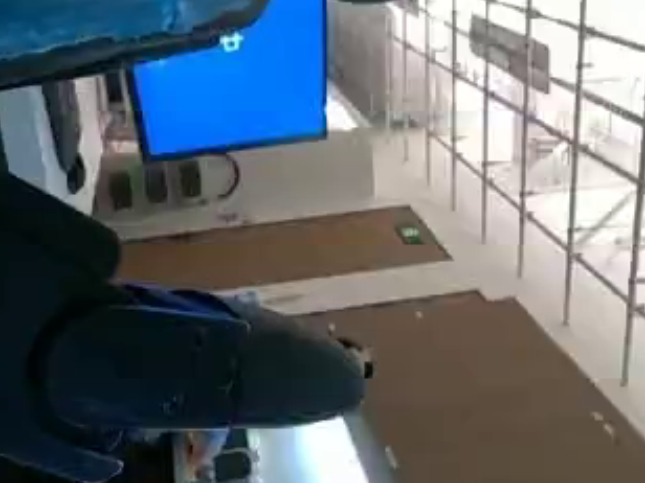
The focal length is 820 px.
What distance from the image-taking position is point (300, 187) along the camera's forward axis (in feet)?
15.39

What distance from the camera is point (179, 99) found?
53.78 inches

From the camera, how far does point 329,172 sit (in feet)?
15.36

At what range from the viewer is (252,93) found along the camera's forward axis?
139.3 centimetres

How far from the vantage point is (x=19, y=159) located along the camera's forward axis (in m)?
1.10
